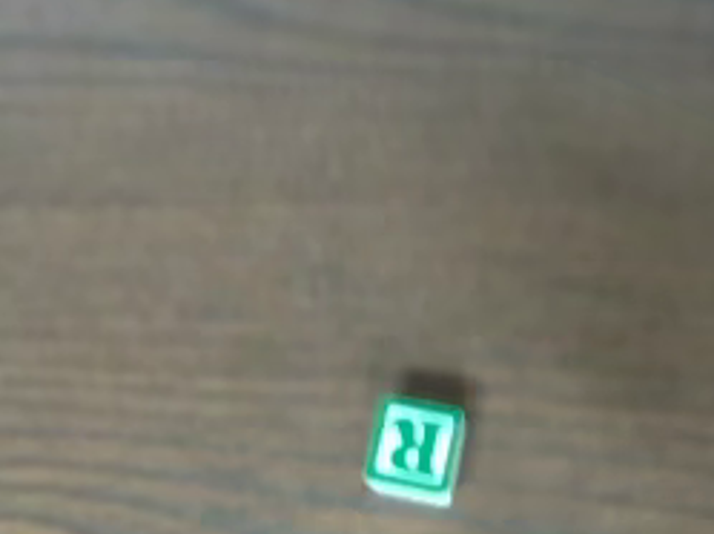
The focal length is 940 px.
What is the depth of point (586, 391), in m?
0.344
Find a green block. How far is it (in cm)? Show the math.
Location: (420, 426)
Edges: (406, 497), (425, 401)
Size in the image = sqrt((425 - 406)^2 + (497 - 401)^2) = 98 px
True size: about 3.3 cm
Depth = focal length * true size / size in the image = 940 * 3.3 / 98 = 31.7 cm
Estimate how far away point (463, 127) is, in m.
0.372
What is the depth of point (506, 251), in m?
0.358
